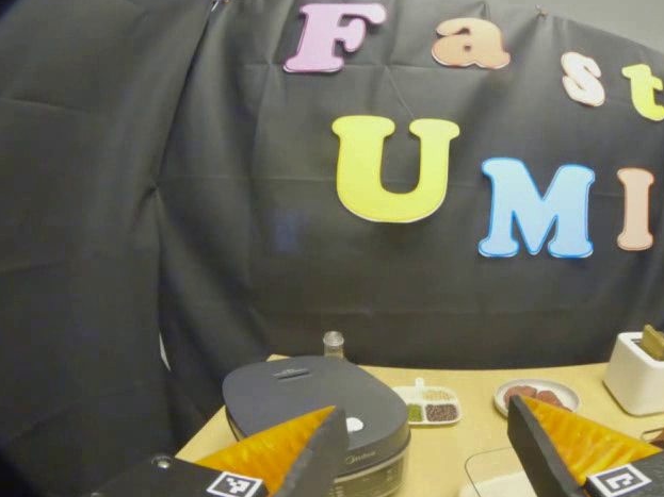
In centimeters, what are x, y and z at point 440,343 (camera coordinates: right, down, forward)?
(30.7, 32.0, 92.7)

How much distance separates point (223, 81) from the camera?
0.972 meters

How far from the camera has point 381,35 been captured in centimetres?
90.4

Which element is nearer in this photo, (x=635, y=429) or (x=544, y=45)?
(x=635, y=429)

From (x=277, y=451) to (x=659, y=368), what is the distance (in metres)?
0.769

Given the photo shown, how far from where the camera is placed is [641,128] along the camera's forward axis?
0.717 m

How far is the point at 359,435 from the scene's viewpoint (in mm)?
352

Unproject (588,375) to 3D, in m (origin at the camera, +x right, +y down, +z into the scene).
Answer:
(0.716, 0.439, 0.718)

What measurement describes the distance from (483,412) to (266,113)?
1.113 m

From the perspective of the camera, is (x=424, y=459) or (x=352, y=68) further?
(x=352, y=68)

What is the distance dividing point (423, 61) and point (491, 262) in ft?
2.424

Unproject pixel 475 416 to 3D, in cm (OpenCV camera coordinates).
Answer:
(29.5, 43.6, 62.8)

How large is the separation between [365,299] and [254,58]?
0.964 meters

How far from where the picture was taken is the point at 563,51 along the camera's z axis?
76.4 cm

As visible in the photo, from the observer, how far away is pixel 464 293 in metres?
0.905

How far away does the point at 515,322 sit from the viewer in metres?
0.876

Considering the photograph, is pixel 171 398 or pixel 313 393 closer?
pixel 313 393

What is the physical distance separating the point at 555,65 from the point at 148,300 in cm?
151.6

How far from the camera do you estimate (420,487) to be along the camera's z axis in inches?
16.58

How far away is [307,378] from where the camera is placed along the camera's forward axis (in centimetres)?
50.4

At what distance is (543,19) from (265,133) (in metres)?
1.031
